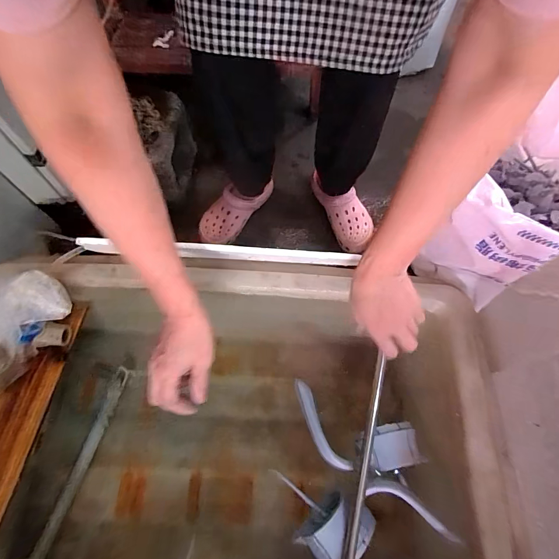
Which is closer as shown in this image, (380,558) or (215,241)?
(380,558)

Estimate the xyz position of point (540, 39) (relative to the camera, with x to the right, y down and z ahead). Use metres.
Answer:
(0.185, -0.170, 0.244)

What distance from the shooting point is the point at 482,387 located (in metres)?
0.49

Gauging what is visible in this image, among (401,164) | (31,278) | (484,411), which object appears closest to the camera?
(484,411)

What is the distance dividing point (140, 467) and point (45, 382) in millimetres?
225

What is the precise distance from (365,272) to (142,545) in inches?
22.40

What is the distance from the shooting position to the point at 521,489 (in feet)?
1.46

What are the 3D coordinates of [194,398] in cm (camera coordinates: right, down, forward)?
(-10.4, 14.5, 42.0)

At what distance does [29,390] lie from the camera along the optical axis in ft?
1.75

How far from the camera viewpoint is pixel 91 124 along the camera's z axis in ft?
0.98

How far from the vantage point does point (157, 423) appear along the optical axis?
650mm

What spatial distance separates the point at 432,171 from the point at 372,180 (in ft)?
2.92

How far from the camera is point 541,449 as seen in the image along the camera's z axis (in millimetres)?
401

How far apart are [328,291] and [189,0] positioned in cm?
42.4

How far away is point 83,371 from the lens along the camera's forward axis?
0.65m

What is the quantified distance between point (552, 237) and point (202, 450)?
0.64m

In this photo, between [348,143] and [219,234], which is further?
[219,234]

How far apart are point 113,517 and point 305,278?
51.3 centimetres

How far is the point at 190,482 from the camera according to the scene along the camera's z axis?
2.025 ft

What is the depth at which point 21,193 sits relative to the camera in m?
0.68

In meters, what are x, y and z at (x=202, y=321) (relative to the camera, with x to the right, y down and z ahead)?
(-0.089, 0.048, 0.398)

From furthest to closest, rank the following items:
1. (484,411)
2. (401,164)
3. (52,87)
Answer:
(401,164) → (484,411) → (52,87)

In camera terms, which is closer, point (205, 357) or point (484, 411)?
point (205, 357)
